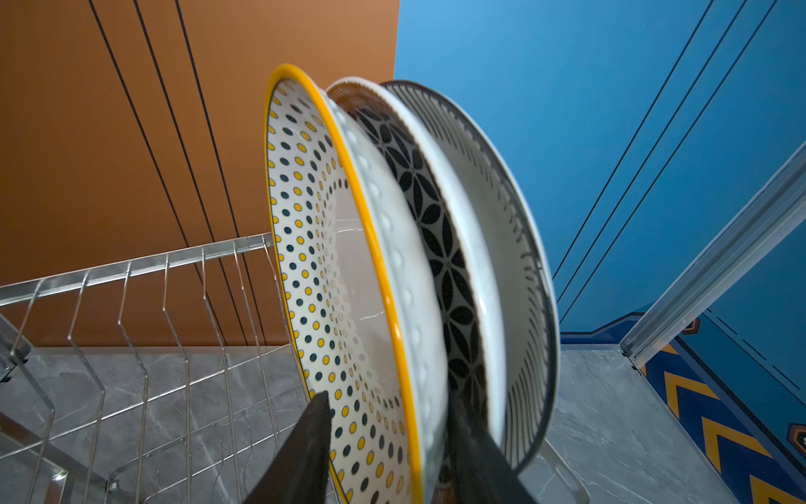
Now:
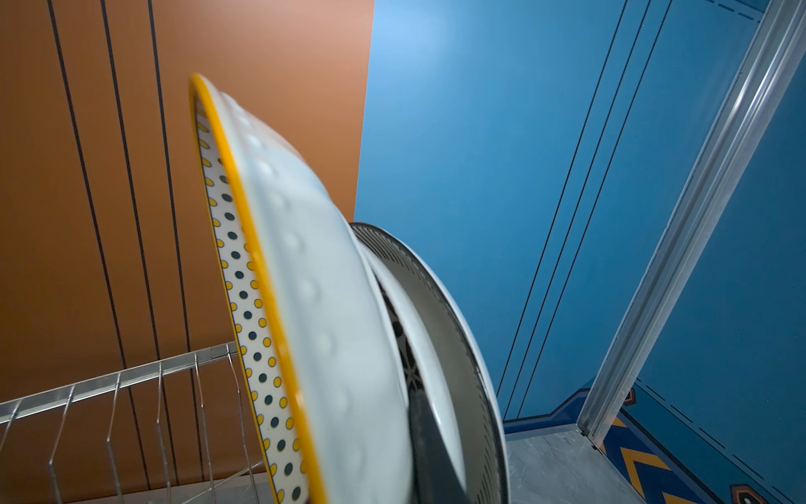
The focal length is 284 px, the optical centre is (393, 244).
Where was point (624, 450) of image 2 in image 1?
[667, 374]
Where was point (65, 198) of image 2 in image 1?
[96, 71]
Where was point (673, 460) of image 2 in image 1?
[726, 391]
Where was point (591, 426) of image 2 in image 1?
[635, 349]
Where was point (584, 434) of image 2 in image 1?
[626, 354]
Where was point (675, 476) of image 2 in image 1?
[722, 405]
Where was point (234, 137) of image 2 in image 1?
moved
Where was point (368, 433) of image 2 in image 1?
moved
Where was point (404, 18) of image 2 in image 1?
out of view
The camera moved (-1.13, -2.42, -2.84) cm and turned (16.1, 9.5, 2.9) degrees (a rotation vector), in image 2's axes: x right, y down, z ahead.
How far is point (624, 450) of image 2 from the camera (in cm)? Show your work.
Same point in image 1: (667, 374)
Lens distortion: small, but non-square pixels can throw off triangulation
Estimated depth ≈ 60.4 cm
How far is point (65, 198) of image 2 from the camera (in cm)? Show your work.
Same point in image 1: (96, 71)
Lens distortion: small, but non-square pixels can throw off triangulation
Estimated depth ≈ 28.9 cm
